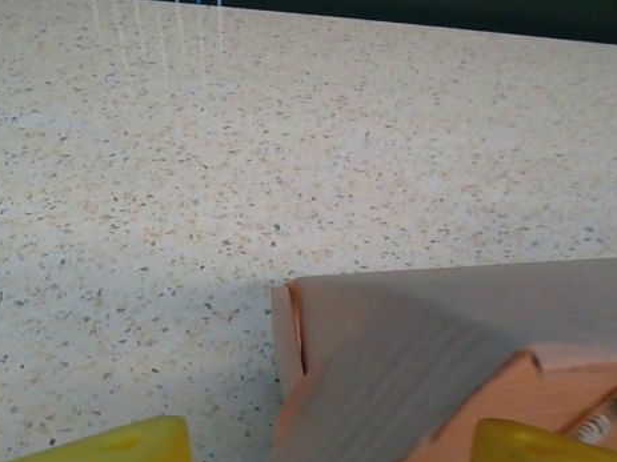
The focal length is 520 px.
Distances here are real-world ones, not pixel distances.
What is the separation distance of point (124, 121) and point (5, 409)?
0.184 metres

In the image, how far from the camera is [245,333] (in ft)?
0.700

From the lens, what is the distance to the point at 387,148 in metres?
0.318

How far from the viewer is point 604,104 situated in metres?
0.384

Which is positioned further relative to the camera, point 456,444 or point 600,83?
point 600,83

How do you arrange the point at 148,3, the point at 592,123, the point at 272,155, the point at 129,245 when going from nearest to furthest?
the point at 129,245
the point at 272,155
the point at 592,123
the point at 148,3

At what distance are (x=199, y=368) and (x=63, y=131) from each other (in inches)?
7.13

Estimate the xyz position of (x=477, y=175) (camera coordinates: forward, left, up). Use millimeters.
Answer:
(306, -100, 33)

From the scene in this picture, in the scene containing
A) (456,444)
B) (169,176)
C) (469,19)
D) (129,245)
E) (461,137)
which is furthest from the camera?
(469,19)

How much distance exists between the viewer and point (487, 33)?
0.458 metres

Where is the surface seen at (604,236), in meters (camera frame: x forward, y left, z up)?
(0.276, -0.161, -0.003)

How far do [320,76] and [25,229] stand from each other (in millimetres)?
221

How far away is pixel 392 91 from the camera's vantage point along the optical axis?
14.54 inches

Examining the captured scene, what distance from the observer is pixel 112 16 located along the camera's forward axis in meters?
0.418

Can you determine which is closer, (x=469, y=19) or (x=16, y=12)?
(x=16, y=12)

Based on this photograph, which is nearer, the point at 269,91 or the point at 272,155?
the point at 272,155

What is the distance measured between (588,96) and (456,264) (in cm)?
23.0

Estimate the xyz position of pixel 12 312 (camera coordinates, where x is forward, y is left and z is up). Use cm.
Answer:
(21.2, 12.1, -3.3)

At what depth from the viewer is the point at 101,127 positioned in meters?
0.309

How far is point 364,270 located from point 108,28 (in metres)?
0.294

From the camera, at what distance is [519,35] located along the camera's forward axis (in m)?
0.462

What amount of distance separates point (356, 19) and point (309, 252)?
284 mm

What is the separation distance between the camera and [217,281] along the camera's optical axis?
0.232m
